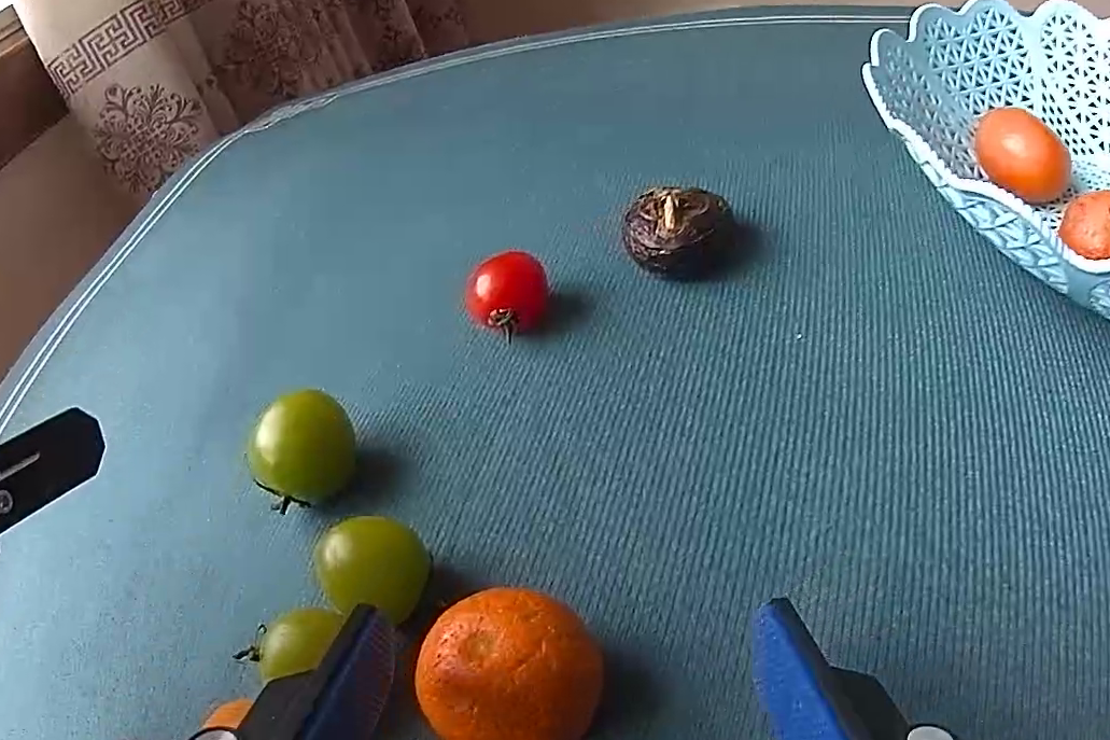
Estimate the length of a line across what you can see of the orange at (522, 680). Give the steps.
Real span: about 3.9 cm
Edges: (421, 647), (597, 706)
Span in pixels = sqrt((597 - 421)^2 + (706 - 647)^2) = 186 px
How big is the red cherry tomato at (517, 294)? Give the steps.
Real span: about 2.7 cm
Edges: (472, 275), (545, 307)
Span in pixels = sqrt((545 - 472)^2 + (307 - 275)^2) = 80 px
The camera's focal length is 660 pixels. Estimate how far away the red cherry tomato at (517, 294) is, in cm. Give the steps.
Distance from the camera = focal length * real span / span in pixels = 660 * 2.7 / 80 = 22.3 cm
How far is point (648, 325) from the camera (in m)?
0.216
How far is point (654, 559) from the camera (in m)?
0.165
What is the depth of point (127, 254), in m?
0.400
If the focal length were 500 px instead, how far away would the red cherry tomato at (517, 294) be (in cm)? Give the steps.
Distance from the camera = focal length * real span / span in pixels = 500 * 2.7 / 80 = 16.9 cm
